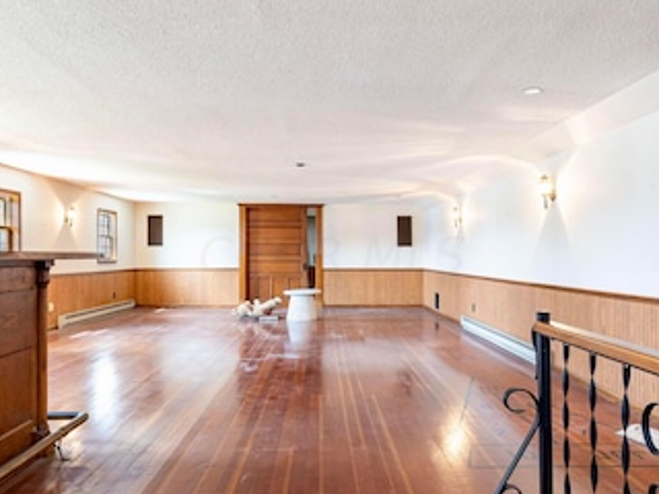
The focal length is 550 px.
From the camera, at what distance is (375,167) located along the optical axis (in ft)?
23.2

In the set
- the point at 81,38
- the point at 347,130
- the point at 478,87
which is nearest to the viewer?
the point at 81,38

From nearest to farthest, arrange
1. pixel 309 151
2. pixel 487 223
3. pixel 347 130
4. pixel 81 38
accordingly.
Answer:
pixel 81 38, pixel 347 130, pixel 309 151, pixel 487 223

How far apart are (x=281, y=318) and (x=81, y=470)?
23.0 ft

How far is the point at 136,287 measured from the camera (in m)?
11.9

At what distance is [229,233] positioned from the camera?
11896 mm

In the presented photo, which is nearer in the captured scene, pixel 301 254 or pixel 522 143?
pixel 522 143

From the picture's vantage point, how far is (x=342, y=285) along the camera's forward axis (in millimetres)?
11848

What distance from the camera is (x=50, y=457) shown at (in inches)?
126

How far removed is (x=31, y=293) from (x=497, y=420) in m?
3.16

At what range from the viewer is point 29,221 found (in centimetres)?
791

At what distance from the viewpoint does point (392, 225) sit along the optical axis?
11.9 m

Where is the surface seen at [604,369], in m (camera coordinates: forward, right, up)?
(4.54, 2.29, -1.03)

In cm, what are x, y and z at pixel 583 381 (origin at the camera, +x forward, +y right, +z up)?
(488, 228, -121)

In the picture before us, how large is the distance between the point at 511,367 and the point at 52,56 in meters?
4.95

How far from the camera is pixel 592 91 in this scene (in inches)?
153

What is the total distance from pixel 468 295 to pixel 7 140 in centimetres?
642

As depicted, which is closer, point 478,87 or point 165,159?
point 478,87

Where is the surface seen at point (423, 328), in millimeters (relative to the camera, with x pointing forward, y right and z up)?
(8680, 1494, -1302)

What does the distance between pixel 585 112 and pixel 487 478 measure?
9.90 ft

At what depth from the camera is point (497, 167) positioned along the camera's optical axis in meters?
6.79

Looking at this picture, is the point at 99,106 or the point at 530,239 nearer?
the point at 99,106

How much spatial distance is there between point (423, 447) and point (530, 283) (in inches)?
133
